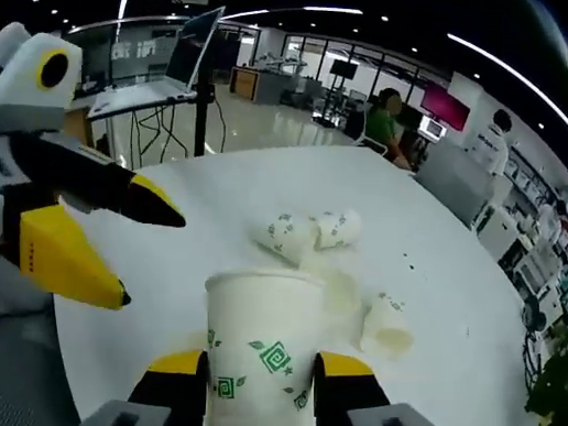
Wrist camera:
Depth of the stand at column 200, row 124 from the viewer? -> 0.66 meters
What's the depth of the spot at column 111, row 255 in this frame? -> 0.26 meters
Say the depth of the spot at column 280, row 74. -> 3.95 meters
Does the spot at column 167, row 123 or the spot at column 328, row 121 sit farther from the camera? -> The spot at column 328, row 121
Can you tell how far the spot at column 315, row 299 is from the camera? -> 0.10 meters
Work out how far the spot at column 272, row 111 is from the camera's viewpoint. -> 3.89 meters
